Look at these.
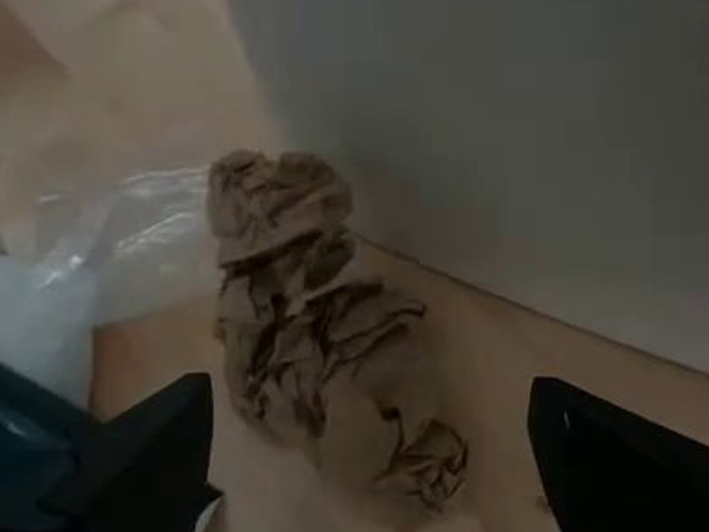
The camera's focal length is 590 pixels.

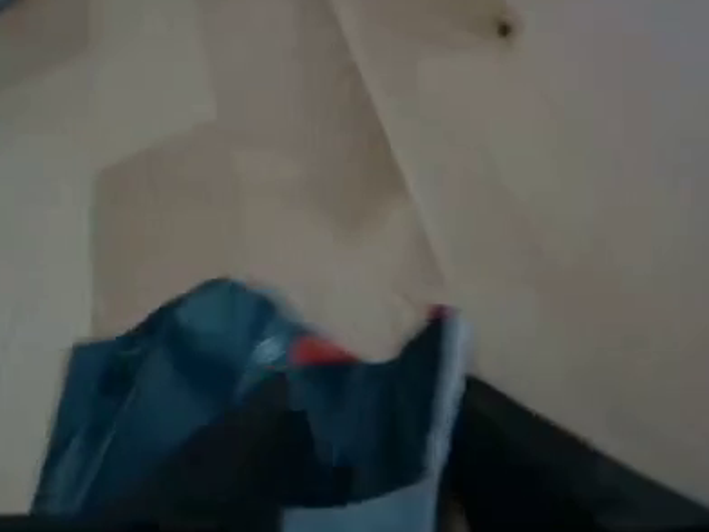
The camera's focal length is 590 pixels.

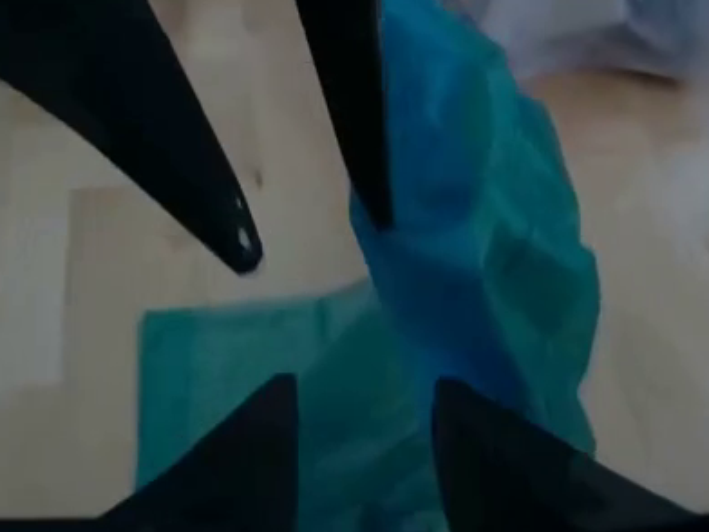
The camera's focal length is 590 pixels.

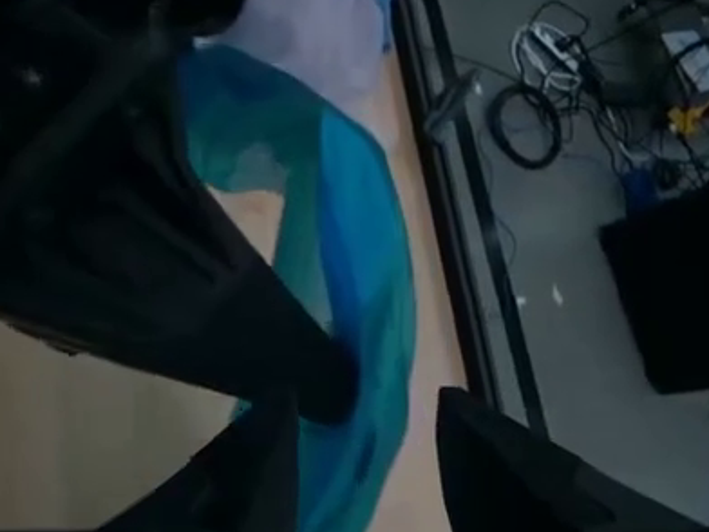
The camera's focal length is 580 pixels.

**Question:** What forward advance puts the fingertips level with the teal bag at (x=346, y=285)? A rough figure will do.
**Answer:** 34 millimeters.

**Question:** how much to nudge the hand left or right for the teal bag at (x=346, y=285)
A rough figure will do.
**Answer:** Left 4 millimeters.

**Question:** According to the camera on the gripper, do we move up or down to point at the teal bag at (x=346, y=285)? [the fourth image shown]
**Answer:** Up.

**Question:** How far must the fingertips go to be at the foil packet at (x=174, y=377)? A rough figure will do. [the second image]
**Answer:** 38 millimeters.

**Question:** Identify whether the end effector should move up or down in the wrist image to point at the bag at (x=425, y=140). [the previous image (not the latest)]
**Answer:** Up.

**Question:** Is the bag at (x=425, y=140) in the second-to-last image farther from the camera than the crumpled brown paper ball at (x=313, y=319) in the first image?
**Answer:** No.

